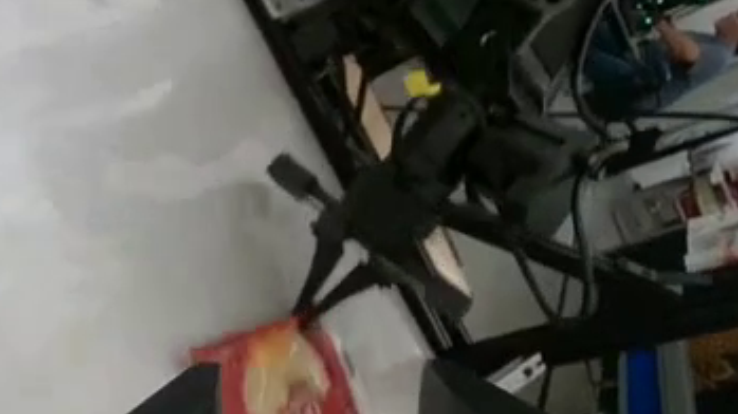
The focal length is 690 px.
Camera-wise, the spot at pixel 593,343 or the spot at pixel 548,127, which is closer?
a) the spot at pixel 593,343
b) the spot at pixel 548,127
Answer: b)
does the camera sit more than 1000 mm from the spot at pixel 225,106
a) No
b) Yes
Answer: a)
Which of the two, the spot at pixel 402,339 or the spot at pixel 250,113, is further from the camera?
a) the spot at pixel 402,339
b) the spot at pixel 250,113
Answer: a)
How much more depth does the spot at pixel 468,332 have than the spot at pixel 195,77?
a) 72 mm
b) 137 mm
c) 260 mm
Answer: c)
Based on this photo, what's the distance between the spot at pixel 593,343 and the spot at pixel 468,332?
a) 93 mm
b) 156 mm
Answer: b)
How distant is the spot at pixel 548,127 from the spot at pixel 195,77?
a) 135 mm
b) 256 mm
Answer: b)
